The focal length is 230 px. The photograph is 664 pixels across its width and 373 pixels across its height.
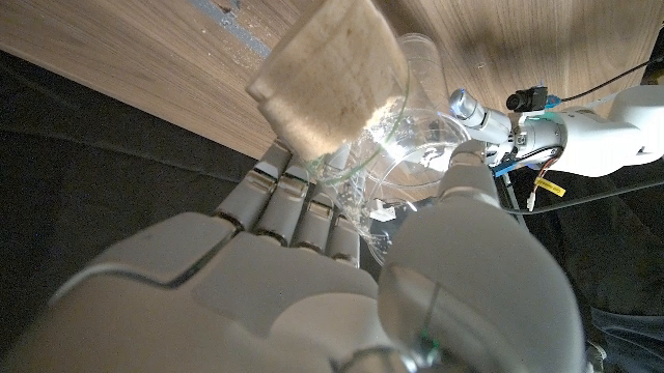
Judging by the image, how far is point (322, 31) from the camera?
0.268ft

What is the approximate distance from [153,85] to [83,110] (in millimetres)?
123

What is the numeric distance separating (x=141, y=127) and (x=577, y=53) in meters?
0.784

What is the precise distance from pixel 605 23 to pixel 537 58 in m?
0.076

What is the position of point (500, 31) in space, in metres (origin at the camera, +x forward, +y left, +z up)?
(0.346, -0.247, 0.226)

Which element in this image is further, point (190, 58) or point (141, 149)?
point (141, 149)

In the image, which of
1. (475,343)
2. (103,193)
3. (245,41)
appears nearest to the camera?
(475,343)

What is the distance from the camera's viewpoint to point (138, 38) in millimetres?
327

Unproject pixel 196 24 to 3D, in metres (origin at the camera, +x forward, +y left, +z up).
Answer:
(0.315, 0.191, 0.216)

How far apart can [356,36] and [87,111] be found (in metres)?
0.540

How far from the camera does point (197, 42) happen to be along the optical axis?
337mm

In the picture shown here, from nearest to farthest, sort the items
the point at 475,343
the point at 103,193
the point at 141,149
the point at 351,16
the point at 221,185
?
the point at 475,343
the point at 351,16
the point at 103,193
the point at 141,149
the point at 221,185

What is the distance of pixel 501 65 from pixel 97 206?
711 mm

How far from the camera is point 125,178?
1.334ft

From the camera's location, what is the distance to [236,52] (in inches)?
13.88

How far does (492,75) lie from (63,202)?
729 millimetres

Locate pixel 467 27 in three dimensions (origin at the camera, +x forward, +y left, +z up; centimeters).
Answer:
(33.9, -19.3, 22.7)

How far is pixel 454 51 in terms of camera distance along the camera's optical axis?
0.372 meters

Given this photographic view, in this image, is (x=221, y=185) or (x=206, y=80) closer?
(x=206, y=80)

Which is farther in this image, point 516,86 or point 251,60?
point 516,86

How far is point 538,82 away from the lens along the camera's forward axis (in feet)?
1.441

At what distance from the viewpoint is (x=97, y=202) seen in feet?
1.223

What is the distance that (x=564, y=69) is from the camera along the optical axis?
16.37 inches
